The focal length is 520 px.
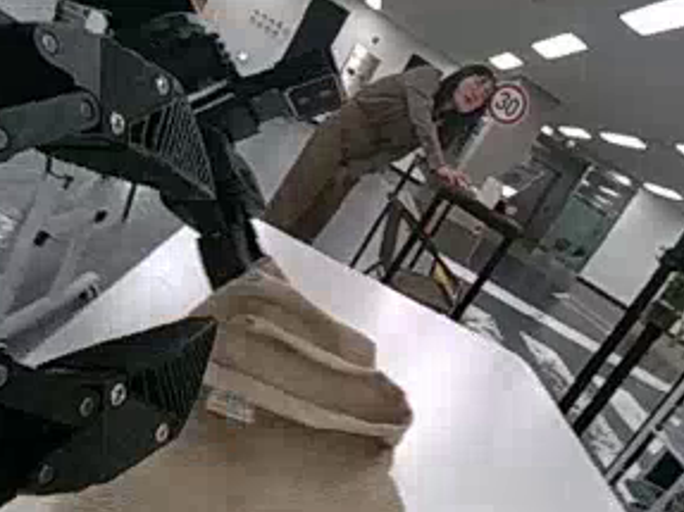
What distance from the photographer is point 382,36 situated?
7.610 meters

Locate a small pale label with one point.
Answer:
(232,406)

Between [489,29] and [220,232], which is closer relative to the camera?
[220,232]

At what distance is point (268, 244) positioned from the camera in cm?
74.2

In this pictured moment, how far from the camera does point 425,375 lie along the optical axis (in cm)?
61.7

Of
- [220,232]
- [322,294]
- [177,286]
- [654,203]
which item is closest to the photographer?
[220,232]

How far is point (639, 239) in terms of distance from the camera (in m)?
7.586

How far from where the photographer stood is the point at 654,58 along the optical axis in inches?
169.67

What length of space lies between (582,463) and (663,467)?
2.176 meters

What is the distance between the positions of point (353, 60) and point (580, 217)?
169.28 inches

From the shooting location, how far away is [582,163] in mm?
7878

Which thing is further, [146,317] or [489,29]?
[489,29]

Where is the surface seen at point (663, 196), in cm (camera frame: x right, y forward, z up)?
(490.3, 739.3, 91.1)

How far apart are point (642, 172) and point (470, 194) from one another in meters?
6.974

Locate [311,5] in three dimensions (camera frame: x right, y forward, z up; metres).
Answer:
(-0.418, 7.248, 3.485)

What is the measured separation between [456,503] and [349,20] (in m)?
7.877

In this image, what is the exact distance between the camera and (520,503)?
468 mm

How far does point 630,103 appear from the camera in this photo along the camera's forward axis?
5747mm
